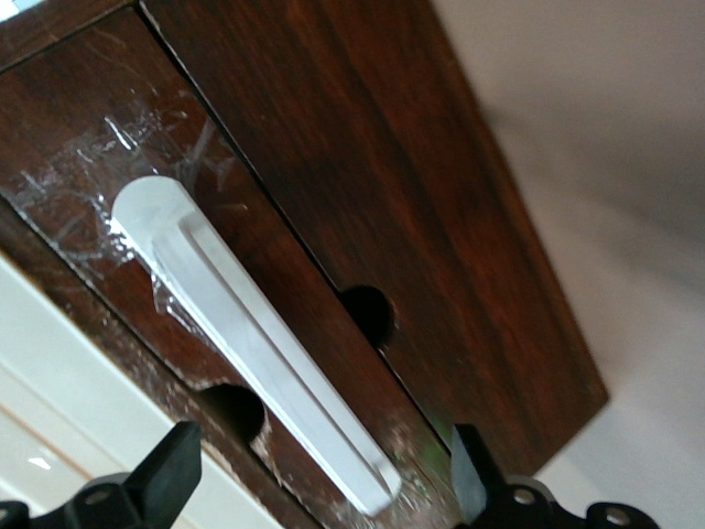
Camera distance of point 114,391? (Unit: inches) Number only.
7.3

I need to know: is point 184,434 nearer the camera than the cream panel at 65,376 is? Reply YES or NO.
YES

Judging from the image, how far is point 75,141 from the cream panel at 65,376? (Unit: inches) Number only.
3.8

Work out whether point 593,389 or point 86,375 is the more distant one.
point 593,389

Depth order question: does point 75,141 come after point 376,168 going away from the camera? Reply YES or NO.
NO

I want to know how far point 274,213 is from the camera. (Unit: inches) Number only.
7.7

